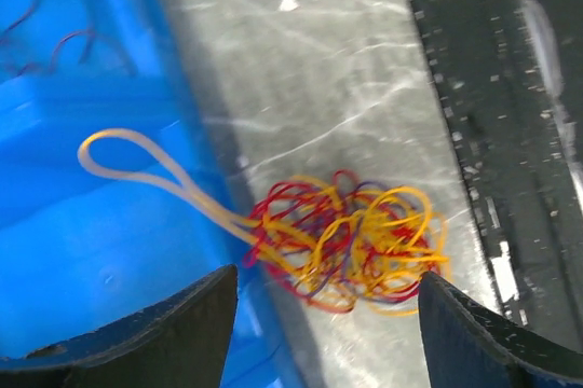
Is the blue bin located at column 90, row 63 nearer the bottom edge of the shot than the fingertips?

no

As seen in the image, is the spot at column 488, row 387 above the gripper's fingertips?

no

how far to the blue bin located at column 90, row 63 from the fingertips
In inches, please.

approx. 10.1 in

